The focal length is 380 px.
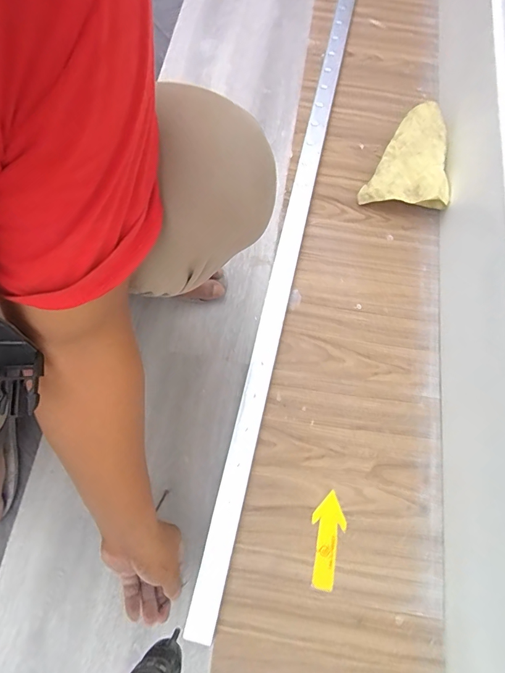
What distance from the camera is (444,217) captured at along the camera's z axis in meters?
0.685

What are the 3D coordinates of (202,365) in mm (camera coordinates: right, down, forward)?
(-80, 46, 609)

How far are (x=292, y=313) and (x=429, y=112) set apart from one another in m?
0.459

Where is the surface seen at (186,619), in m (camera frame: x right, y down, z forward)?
(-0.084, 0.359, 0.480)

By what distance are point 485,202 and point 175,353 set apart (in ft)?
1.753

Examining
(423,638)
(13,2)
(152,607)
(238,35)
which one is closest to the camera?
(13,2)

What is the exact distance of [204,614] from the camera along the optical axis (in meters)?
0.485

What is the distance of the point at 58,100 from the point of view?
5.92 inches

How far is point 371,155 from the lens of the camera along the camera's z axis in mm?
752

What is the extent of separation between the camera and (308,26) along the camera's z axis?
0.860 m

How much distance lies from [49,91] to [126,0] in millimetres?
45

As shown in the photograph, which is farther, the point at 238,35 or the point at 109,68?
the point at 238,35

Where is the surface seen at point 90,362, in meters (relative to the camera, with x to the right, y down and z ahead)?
(-0.131, 0.021, 0.305)

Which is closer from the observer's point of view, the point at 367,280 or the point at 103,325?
the point at 103,325

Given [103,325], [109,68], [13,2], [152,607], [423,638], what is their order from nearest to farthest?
[13,2] < [109,68] < [103,325] < [152,607] < [423,638]

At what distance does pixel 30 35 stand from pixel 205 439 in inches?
20.23

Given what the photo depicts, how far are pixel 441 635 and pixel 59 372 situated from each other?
584 millimetres

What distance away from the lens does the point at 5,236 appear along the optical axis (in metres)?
0.198

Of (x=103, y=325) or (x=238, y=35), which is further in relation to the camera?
(x=238, y=35)

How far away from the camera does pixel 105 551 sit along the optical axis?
41.3cm

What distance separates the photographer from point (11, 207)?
18.3 cm

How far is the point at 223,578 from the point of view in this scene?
1.659 ft

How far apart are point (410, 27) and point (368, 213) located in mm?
515
